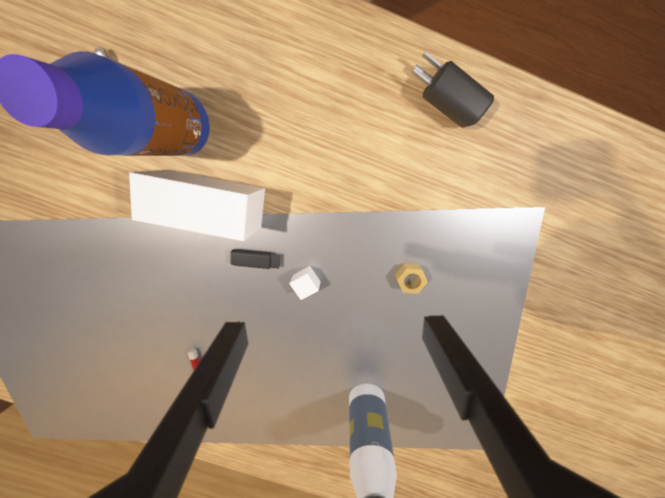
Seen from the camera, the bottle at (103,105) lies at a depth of 6 inches.
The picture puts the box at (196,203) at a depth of 8 inches.
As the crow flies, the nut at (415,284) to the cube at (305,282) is 4 inches.
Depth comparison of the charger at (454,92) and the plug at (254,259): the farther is the plug.
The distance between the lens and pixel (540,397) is 13 inches.
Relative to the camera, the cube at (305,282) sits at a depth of 10 inches.
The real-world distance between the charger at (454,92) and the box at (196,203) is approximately 8 inches.
